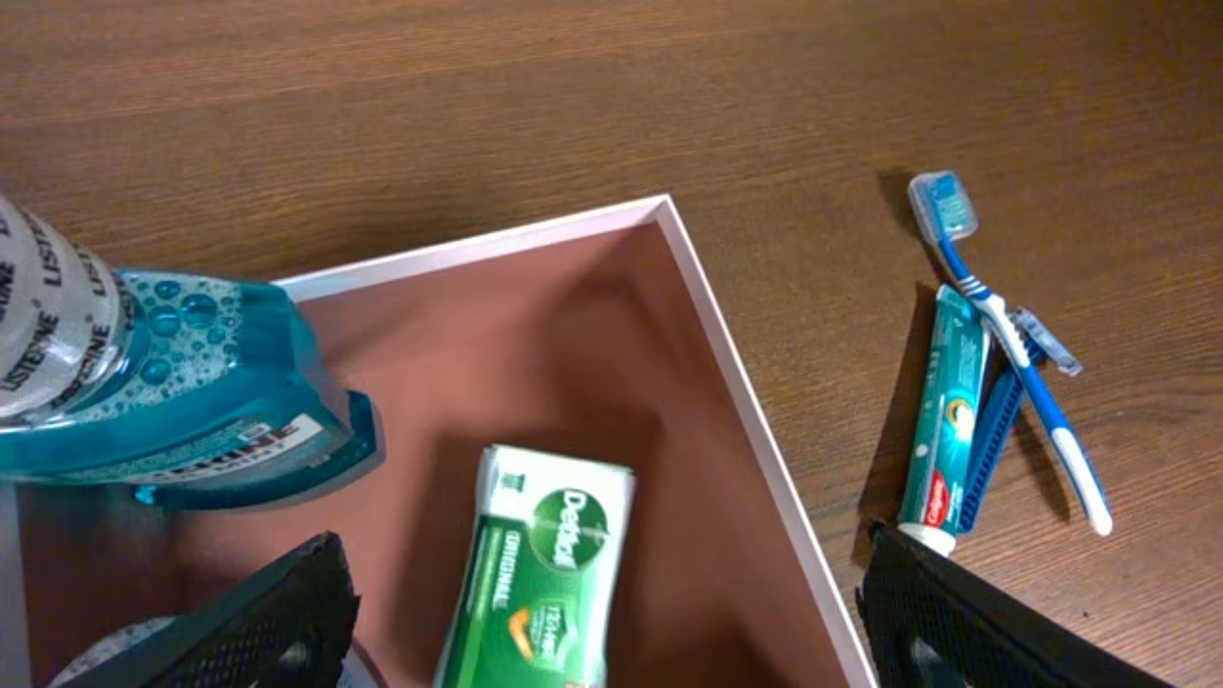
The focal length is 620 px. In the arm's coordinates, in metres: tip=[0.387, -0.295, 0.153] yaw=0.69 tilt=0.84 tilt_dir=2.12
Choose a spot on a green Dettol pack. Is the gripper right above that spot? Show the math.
Green Dettol pack: pixel (545, 572)
Going straight down, the gripper lands at: (549, 574)
Error right in the picture ≈ -0.001 m
Error up in the picture ≈ 0.000 m
Picture right, in the arm's axes = (cos(yaw), sin(yaw)) = (cos(0.69), sin(0.69)) = (0.771, 0.637)
Picture up, in the arm's axes = (-sin(yaw), cos(yaw)) = (-0.637, 0.771)
Move = error right × picture right + error up × picture up = -0.001 × (0.771, 0.637) + 0.000 × (-0.637, 0.771) = (-0.001, -0.001) m
Goal = tip + move = (0.387, -0.295) + (-0.001, -0.001) = (0.386, -0.296) m
Length of the move = √((-0.001)² + (-0.001)²) = 0.001 m
Lined up (within 0.02 m)? 0.001 < 0.02, so yes
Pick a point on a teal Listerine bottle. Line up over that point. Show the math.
Teal Listerine bottle: pixel (172, 390)
Going straight down, the gripper lands at: (549, 574)
Error right in the picture ≈ -0.080 m
Error up in the picture ≈ 0.030 m
Picture right, in the arm's axes = (cos(yaw), sin(yaw)) = (cos(0.69), sin(0.69)) = (0.771, 0.637)
Picture up, in the arm's axes = (-sin(yaw), cos(yaw)) = (-0.637, 0.771)
Move = error right × picture right + error up × picture up = -0.080 × (0.771, 0.637) + 0.030 × (-0.637, 0.771) = (-0.081, -0.028) m
Goal = tip + move = (0.387, -0.295) + (-0.081, -0.028) = (0.306, -0.323) m
Length of the move = √((-0.081)² + (-0.028)²) = 0.086 m
Lined up before the move (within 0.02 m)? 0.086 ≥ 0.02, so no
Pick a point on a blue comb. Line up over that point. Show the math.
Blue comb: pixel (985, 459)
Going straight down, the gripper lands at: (549, 574)
Error right in the picture ≈ 0.198 m
Error up in the picture ≈ 0.051 m
Picture right, in the arm's axes = (cos(yaw), sin(yaw)) = (cos(0.69), sin(0.69)) = (0.771, 0.637)
Picture up, in the arm's axes = (-sin(yaw), cos(yaw)) = (-0.637, 0.771)
Move = error right × picture right + error up × picture up = 0.198 × (0.771, 0.637) + 0.051 × (-0.637, 0.771) = (0.120, 0.165) m
Goal = tip + move = (0.387, -0.295) + (0.120, 0.165) = (0.507, -0.130) m
Length of the move = √(0.120² + 0.165²) = 0.204 m
Lined up before the move (within 0.02 m)? 0.204 ≥ 0.02, so no
